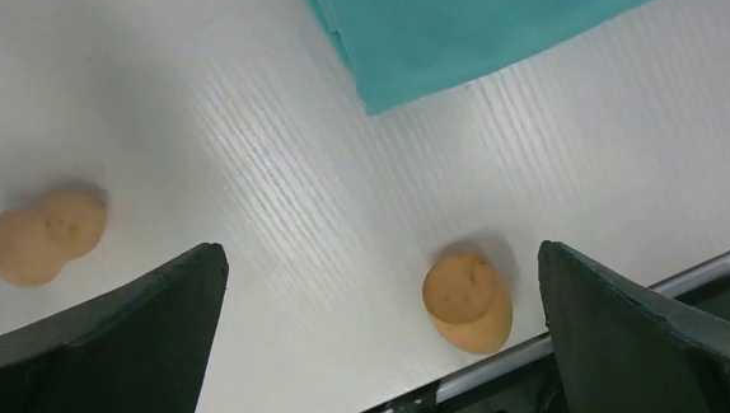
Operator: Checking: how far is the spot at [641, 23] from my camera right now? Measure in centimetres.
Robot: About 23.6 centimetres.
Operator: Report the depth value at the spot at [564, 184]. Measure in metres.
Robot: About 0.265 metres.
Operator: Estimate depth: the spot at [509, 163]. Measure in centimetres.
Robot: About 26.3 centimetres.
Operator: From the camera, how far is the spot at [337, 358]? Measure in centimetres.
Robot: About 31.0 centimetres.
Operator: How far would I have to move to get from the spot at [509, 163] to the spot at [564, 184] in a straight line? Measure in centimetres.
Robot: About 3.0 centimetres.
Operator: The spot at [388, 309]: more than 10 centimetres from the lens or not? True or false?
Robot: True.
